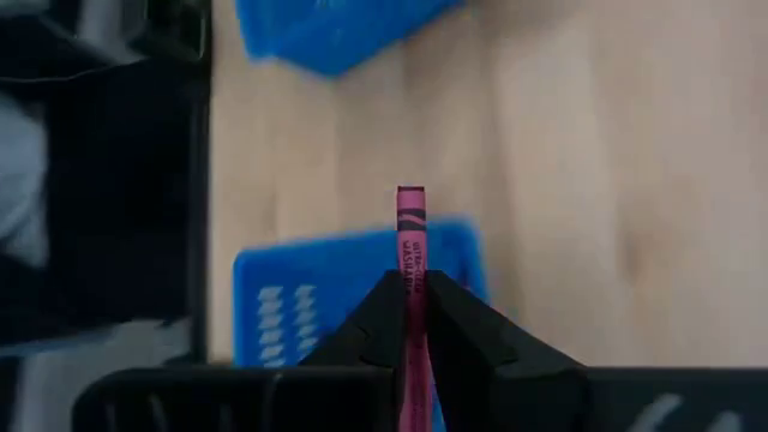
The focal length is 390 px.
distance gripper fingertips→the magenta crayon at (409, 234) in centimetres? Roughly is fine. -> 2 centimeters
